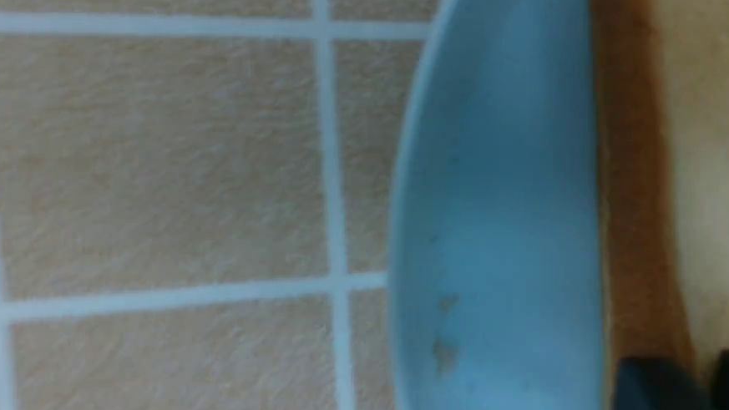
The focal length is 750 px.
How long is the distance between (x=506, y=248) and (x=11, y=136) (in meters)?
0.073

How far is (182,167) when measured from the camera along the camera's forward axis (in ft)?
0.378

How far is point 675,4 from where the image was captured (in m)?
0.113

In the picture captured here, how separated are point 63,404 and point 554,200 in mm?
80

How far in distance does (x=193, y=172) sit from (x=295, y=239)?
0.019 m

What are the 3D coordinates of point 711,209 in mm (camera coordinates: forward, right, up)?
(116, 54, -1)

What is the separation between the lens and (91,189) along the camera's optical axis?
0.112 m

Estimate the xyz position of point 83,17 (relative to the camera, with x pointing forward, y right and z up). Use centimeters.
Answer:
(11.0, -4.0, 2.7)

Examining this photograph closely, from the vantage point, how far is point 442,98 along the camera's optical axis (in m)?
0.110

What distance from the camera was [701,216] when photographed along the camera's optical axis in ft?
0.380

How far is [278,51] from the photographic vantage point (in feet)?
0.387

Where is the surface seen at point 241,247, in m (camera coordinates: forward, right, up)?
(0.118, -0.019, -0.007)

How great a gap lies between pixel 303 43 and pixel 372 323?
4.7cm

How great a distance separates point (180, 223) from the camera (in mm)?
115

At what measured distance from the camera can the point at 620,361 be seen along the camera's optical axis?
4.66 inches

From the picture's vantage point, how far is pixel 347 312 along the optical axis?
0.123m

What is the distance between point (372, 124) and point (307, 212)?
0.018 meters
